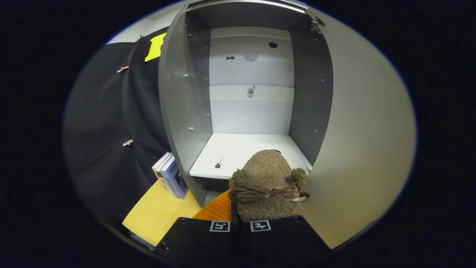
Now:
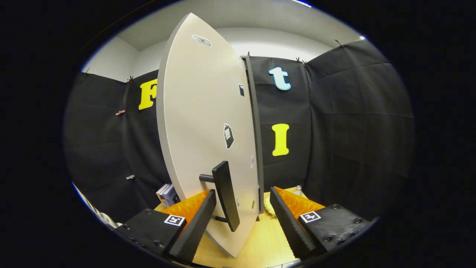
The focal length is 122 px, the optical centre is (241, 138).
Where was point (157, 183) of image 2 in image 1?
[160, 149]
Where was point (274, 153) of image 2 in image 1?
hidden
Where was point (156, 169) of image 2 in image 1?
[159, 132]
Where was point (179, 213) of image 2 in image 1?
on the gripper
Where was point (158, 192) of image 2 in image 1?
[155, 168]
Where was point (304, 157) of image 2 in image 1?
hidden
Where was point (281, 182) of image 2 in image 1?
hidden
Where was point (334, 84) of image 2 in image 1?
out of view
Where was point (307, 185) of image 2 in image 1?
hidden
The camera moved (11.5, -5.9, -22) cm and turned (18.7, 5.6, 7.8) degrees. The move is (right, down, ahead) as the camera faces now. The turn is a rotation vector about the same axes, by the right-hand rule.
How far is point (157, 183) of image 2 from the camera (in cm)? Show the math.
Same point in image 1: (160, 149)
Lens distortion: too large to triangulate
Depth ≈ 83.4 cm
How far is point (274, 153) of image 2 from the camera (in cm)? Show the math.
Same point in image 1: hidden, so can't triangulate
Depth ≈ 101.0 cm
